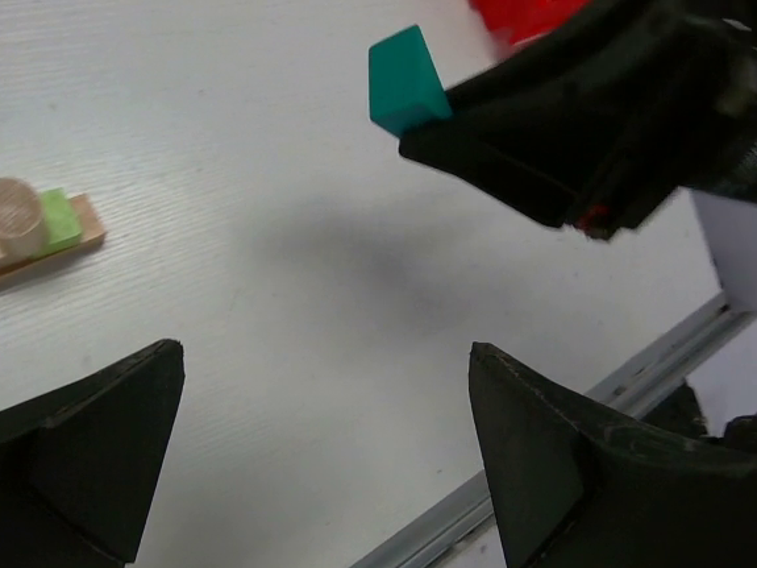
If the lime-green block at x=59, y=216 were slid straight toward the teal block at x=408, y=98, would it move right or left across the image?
right
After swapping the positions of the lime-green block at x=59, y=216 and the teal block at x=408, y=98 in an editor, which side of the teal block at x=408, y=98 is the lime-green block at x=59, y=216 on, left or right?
right
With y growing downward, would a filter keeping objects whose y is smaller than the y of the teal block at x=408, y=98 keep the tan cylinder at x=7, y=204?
no
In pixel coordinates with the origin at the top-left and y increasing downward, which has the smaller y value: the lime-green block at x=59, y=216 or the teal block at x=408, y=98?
the teal block
